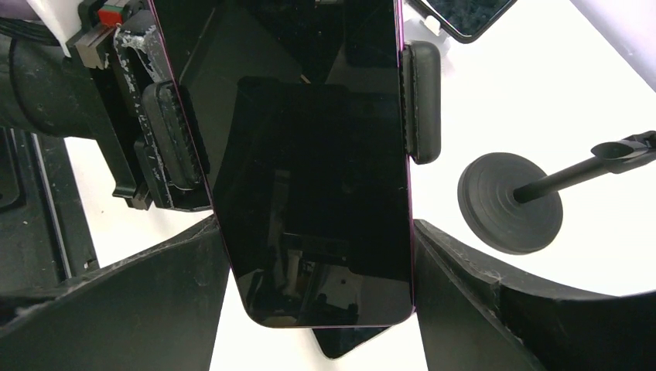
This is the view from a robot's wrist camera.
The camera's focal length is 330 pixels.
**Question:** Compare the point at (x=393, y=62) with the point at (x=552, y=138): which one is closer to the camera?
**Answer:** The point at (x=393, y=62).

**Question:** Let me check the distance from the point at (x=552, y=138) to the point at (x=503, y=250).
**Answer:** 0.170 m.

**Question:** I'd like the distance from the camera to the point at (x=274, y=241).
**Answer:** 0.122 m.

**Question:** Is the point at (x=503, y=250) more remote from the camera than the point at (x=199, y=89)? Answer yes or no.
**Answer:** Yes.

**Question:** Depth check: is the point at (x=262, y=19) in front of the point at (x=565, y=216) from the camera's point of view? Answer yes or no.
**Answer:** Yes.

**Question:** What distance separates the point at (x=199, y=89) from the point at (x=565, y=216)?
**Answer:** 0.404 m.

